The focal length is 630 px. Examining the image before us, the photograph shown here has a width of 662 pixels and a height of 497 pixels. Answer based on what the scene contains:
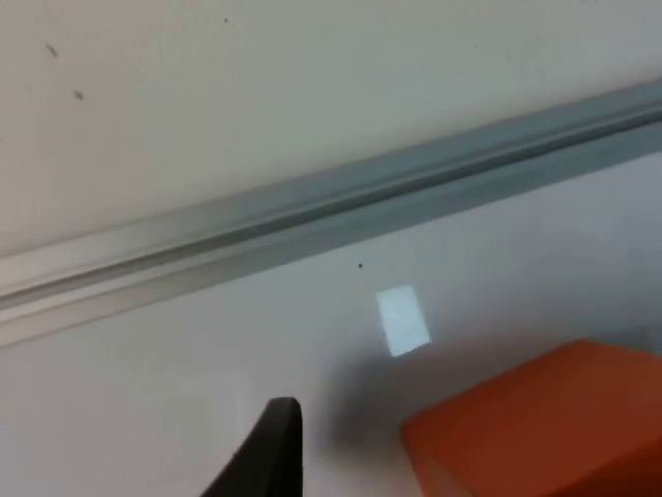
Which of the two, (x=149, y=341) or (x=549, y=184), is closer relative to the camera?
(x=149, y=341)

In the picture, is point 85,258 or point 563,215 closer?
point 85,258

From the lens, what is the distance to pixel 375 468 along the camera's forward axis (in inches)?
6.00

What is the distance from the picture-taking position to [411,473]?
0.154m

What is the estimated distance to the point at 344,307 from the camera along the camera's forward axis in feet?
0.493

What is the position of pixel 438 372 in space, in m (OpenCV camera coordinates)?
(0.025, 0.028, 0.155)

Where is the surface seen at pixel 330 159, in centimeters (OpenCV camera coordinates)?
(-0.1, -2.4, 15.1)

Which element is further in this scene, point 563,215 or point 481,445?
point 563,215

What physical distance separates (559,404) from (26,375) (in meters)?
0.111

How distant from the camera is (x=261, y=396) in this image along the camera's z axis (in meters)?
0.146

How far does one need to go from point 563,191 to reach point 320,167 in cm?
6.3

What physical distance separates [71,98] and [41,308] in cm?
4.6

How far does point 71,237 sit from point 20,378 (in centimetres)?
3.2

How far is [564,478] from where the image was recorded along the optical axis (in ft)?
0.339

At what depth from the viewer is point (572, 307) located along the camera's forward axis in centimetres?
16.3

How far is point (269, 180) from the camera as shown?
0.484 ft

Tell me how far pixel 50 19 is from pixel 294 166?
62mm

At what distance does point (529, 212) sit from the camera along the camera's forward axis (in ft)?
0.526

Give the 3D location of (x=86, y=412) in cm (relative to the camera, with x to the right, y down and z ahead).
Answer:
(-5.4, 3.3, 13.8)

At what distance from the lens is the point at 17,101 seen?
0.456 ft
